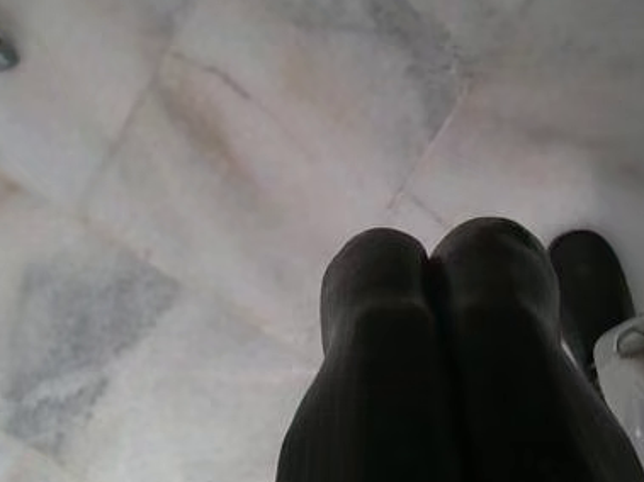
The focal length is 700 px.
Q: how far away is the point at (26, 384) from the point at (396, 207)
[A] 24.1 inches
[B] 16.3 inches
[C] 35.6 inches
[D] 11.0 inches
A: [B]
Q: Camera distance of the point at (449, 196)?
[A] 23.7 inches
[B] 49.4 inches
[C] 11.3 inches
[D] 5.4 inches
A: [A]
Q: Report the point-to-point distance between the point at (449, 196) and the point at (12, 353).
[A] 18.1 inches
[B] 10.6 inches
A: [A]
